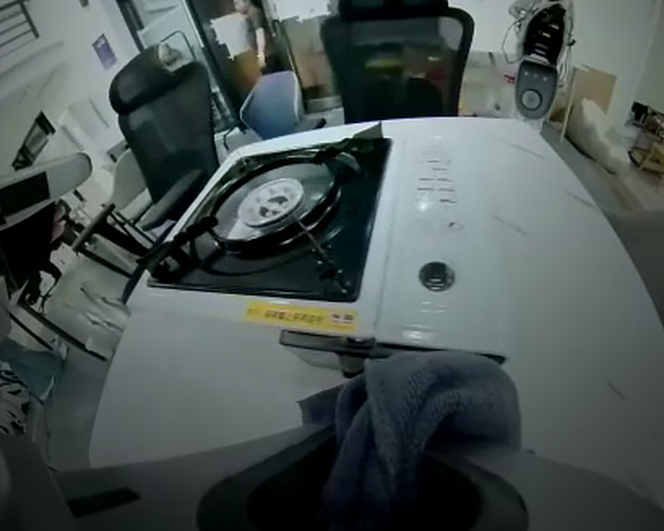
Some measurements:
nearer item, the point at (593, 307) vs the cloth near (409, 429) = cloth near (409, 429)
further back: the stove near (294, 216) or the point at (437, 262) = stove near (294, 216)
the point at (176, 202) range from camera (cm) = 57.3
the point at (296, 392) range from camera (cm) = 20.0
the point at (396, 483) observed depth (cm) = 5.7
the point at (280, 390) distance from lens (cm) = 20.4
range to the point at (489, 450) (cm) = 5.6
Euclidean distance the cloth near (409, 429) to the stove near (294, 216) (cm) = 18.4
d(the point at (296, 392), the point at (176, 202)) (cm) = 58.1
